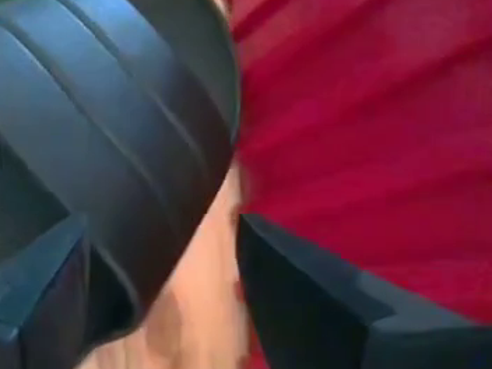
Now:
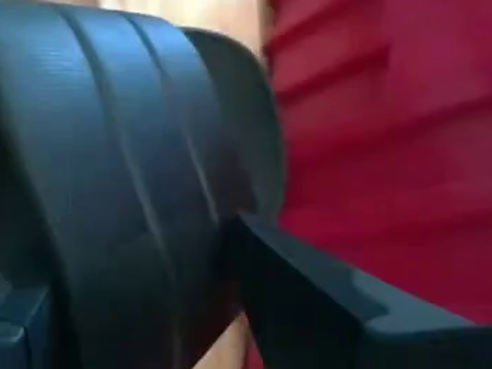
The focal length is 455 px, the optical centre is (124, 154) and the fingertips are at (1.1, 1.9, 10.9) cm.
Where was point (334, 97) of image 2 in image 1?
[288, 11]
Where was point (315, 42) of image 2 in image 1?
out of view
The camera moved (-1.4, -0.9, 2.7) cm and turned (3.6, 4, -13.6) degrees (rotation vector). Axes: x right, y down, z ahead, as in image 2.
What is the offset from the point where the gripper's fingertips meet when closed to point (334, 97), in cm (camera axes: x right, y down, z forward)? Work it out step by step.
Same point in image 1: (288, 11)
Lens distortion: small
With the camera's turn undone = (288, 11) rotated by (-3.6, -4, 13.6) degrees = (275, 82)
Shift in x = 275 - 334 = -59 px
Pixels from centre = 275 - 124 = 151 px
Depth = (focal length × move right - pixels from centre × move ahead) / shift = (455 × (-1.4) - 151 × 2.7) / (-59) = (-637 - 407.7) / (-59) = -1044.7 / (-59) = 17.7 cm
Right of the camera = (x - centre x) × depth / focal length = (334 - 124) × 17.7 / 455 = 8.2 cm
Down from the camera = (y - centre y) × depth / focal length = (97 - 154) × 17.7 / 455 = -2.2 cm
Offset = (right, down, depth) - fingertips = (8.2, -2.2, 17.7) - (1.1, 1.9, 10.9) = (7.1, -4.1, 6.8) cm
Would the fingertips close on that exact spot? no
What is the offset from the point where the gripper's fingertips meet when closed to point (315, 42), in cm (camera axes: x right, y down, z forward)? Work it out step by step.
Same point in image 1: out of view, so can't triangulate
Estimated depth ≈ 19.3 cm
Right of the camera = (x - centre x) × depth / focal length = (315 - 124) × 19.3 / 455 = 8.1 cm
Down from the camera = (y - centre y) × depth / focal length = (42 - 154) × 19.3 / 455 = -4.8 cm
Offset = (right, down, depth) - fingertips = (8.1, -4.8, 19.3) - (1.1, 1.9, 10.9) = (7.0, -6.7, 8.4) cm
Would the fingertips close on that exact spot? no
